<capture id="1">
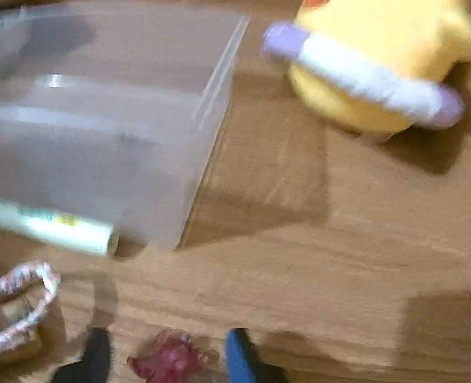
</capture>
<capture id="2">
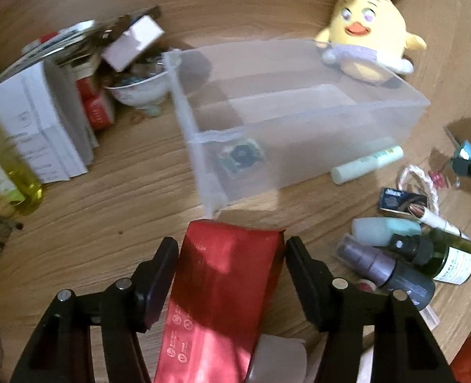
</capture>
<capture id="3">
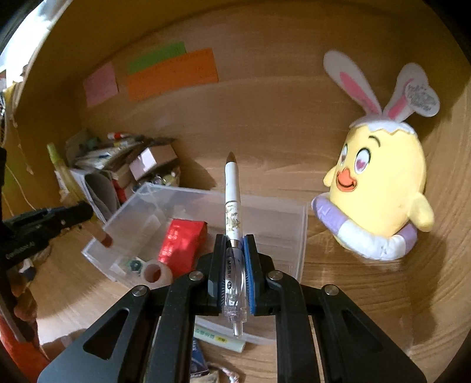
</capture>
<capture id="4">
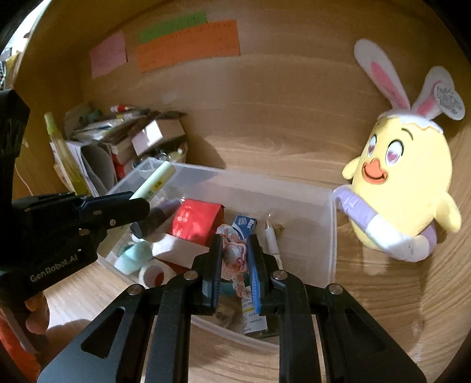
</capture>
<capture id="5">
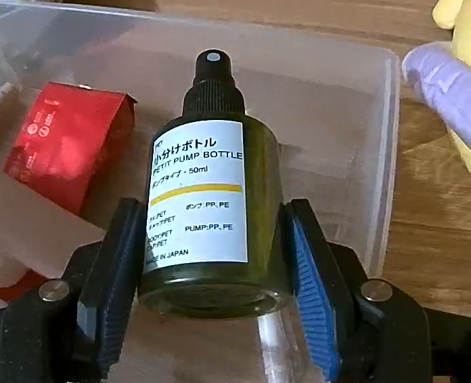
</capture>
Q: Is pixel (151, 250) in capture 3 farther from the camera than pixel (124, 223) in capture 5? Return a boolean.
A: True
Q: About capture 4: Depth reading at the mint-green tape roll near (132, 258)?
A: 16.7 cm
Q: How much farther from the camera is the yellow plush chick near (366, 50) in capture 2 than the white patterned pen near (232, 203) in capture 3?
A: 9.9 cm
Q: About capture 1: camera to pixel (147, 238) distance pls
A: 16.0 cm
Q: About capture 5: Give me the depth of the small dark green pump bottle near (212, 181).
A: 10.3 cm
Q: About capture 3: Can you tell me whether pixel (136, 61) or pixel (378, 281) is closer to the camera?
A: Pixel (378, 281)
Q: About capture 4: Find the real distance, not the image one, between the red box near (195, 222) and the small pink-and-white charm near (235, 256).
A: 11.9 cm
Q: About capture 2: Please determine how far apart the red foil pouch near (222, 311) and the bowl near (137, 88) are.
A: 23.2 cm
